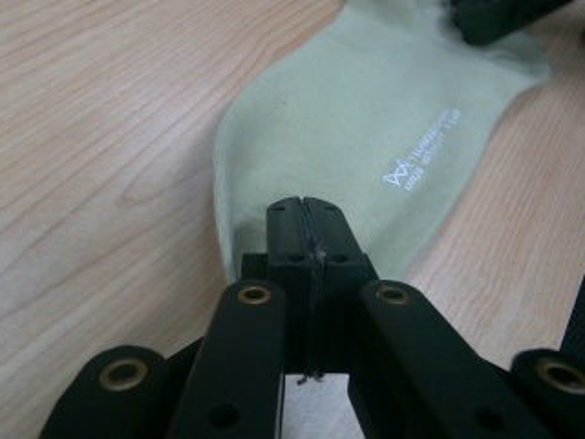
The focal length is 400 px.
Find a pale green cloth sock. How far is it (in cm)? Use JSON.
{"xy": [355, 128], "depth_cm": 12.8}
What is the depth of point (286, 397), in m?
0.10
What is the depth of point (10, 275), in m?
0.09
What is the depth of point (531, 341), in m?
0.12
